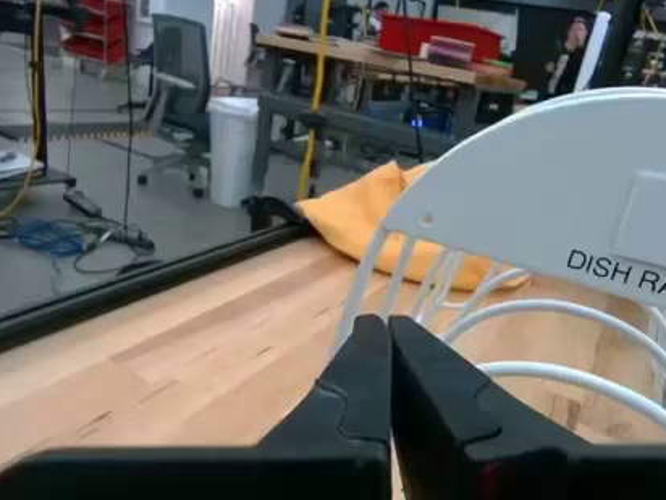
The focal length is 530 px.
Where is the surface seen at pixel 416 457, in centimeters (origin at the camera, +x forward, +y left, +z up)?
(8.0, -1.3, -3.2)

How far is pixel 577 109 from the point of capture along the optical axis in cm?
15.8

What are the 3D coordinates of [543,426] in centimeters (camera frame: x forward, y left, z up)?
(6.3, -2.6, -2.1)

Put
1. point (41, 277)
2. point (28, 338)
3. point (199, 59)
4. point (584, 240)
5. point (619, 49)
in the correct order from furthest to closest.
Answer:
point (199, 59) > point (41, 277) > point (619, 49) > point (28, 338) > point (584, 240)

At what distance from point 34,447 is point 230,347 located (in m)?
0.162

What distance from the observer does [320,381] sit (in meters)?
0.075

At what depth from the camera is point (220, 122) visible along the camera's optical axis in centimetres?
297.3

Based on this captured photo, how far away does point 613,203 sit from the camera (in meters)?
0.158

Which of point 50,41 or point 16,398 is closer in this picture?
point 16,398

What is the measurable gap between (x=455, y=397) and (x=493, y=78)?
250.9 cm

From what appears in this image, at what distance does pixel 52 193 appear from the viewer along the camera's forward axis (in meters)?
2.846

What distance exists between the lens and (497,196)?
169 millimetres

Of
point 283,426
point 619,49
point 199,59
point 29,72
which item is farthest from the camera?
point 199,59

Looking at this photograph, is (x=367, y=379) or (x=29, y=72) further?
(x=29, y=72)

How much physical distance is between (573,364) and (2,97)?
4219mm

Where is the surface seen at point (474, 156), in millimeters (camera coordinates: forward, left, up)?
(170, -46, 30)

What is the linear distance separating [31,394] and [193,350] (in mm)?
117

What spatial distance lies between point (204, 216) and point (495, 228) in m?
2.906

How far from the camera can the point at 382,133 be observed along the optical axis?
2.542 metres

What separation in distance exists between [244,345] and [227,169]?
2.765m

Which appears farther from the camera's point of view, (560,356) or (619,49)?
(619,49)

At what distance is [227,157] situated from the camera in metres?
3.059

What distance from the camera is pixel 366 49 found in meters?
2.495
